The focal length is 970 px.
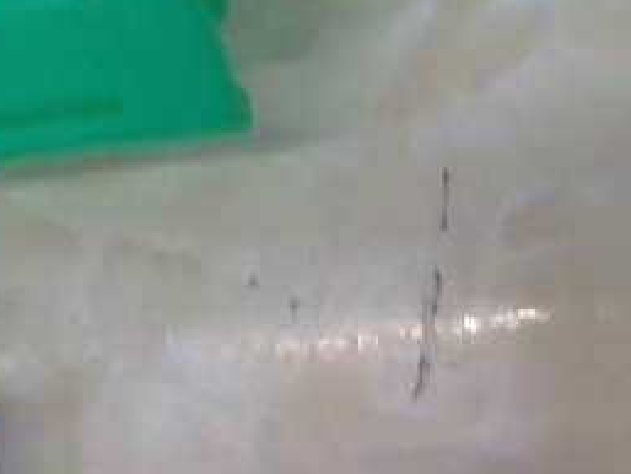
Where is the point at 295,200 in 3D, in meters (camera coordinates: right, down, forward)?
(-0.003, -0.006, 0.168)

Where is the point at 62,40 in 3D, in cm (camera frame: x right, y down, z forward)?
(-3.4, -2.6, 13.6)

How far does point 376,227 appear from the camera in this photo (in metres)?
0.16

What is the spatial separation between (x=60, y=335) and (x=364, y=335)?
0.06 m

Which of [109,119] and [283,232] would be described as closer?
[109,119]

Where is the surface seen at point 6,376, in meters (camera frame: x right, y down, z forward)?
(-0.057, 0.026, 0.182)

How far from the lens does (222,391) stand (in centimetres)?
17.0

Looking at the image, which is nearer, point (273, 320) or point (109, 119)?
point (109, 119)

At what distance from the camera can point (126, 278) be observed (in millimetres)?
176

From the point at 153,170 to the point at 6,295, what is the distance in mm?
37

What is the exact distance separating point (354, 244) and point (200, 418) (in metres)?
0.04

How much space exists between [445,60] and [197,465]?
3.23 inches

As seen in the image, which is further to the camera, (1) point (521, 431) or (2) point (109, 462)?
(2) point (109, 462)

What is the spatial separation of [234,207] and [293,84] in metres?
0.02

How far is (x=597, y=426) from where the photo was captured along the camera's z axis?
0.15 metres

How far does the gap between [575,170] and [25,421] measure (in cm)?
10.9

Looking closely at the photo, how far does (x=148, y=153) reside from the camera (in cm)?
17.6

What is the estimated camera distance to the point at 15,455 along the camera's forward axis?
181 millimetres

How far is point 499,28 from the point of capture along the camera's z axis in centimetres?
16.0

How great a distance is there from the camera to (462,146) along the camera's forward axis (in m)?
0.16

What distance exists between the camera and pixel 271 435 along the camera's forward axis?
0.17 meters
